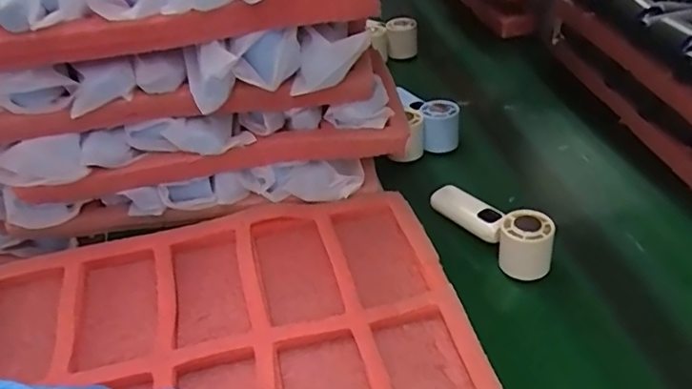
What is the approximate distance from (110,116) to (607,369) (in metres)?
0.596

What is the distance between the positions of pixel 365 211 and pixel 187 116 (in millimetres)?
225

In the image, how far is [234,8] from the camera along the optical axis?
0.490 metres

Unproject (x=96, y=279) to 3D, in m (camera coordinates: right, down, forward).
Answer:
(-0.264, 0.090, 0.572)

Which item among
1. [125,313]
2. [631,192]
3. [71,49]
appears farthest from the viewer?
[631,192]

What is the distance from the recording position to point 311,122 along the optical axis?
2.081 ft

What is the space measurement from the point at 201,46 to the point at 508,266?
1.263 ft

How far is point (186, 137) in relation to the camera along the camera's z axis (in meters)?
0.575

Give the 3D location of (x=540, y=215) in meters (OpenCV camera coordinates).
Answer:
(0.207, 0.023, 0.574)

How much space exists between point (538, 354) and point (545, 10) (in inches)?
27.53

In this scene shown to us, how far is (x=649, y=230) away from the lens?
28.20 inches

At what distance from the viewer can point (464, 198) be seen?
0.642 meters

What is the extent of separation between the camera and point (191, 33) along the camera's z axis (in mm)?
500

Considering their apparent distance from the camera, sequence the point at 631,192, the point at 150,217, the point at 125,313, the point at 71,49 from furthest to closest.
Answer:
1. the point at 631,192
2. the point at 150,217
3. the point at 125,313
4. the point at 71,49

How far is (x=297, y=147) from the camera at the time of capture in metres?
0.603

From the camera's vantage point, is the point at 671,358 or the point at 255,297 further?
the point at 671,358

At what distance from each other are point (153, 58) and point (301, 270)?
0.878ft

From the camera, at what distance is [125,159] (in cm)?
57.0

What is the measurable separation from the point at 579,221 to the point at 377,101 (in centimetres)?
33.5

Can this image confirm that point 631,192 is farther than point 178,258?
Yes

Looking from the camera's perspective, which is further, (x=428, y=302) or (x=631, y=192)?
(x=631, y=192)

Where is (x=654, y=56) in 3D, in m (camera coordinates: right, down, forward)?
(0.417, -0.186, 0.731)

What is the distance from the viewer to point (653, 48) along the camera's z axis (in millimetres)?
734
